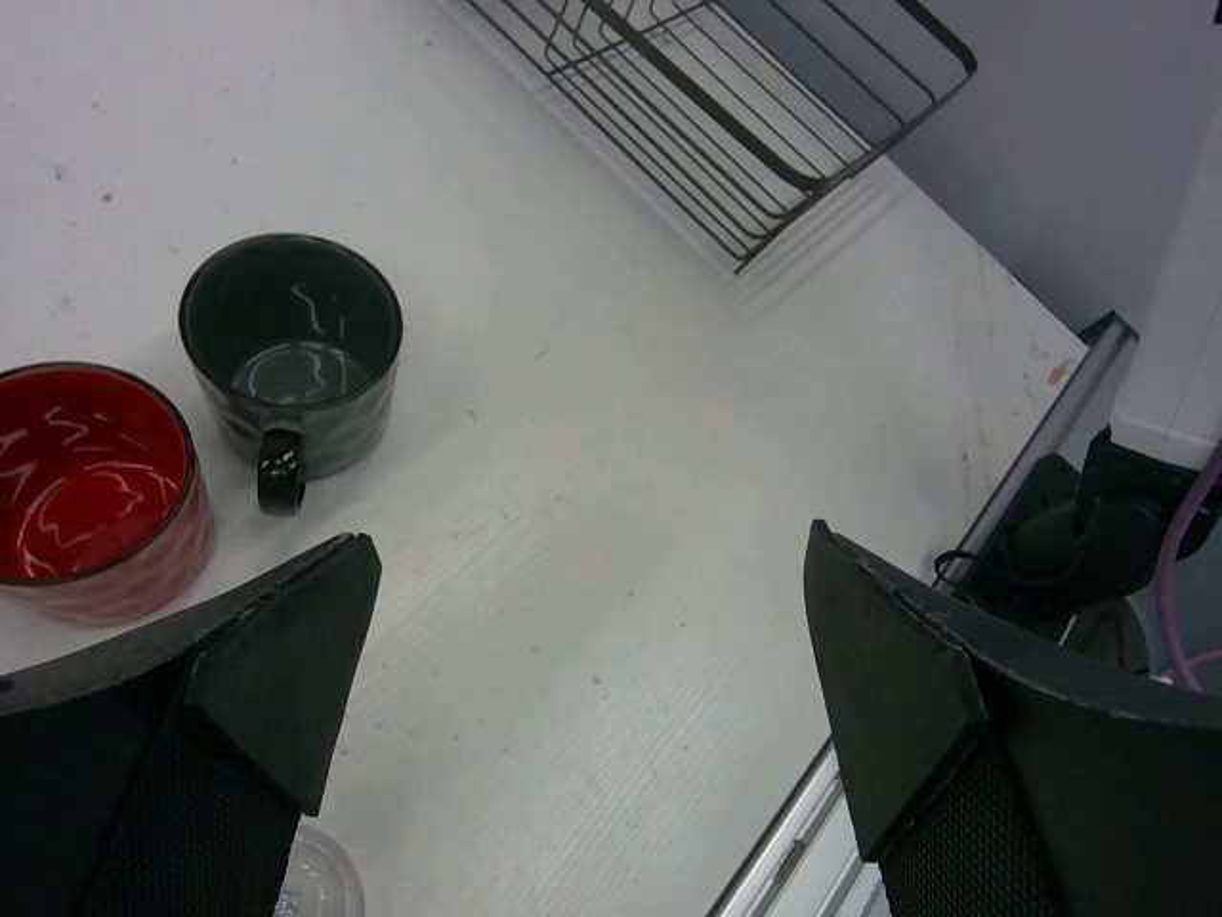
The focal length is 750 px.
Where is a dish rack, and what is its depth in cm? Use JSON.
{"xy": [774, 94], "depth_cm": 63.3}
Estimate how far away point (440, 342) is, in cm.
43.4
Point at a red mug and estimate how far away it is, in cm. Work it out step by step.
Location: (107, 530)
Edges: (107, 367), (107, 623)
Size in the image = 623 − 367 = 256 px
Actual size ≈ 10.7 cm
Depth = focal length × actual size ÷ size in the image = 750 × 10.7 ÷ 256 = 31.3 cm
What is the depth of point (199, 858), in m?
0.090
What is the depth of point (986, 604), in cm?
47.3
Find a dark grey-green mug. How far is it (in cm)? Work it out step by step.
Location: (291, 323)
Edges: (246, 239), (357, 459)
Size in the image = √((357 − 246)² + (459 − 239)²) = 246 px
Actual size ≈ 11.1 cm
Depth = focal length × actual size ÷ size in the image = 750 × 11.1 ÷ 246 = 33.8 cm
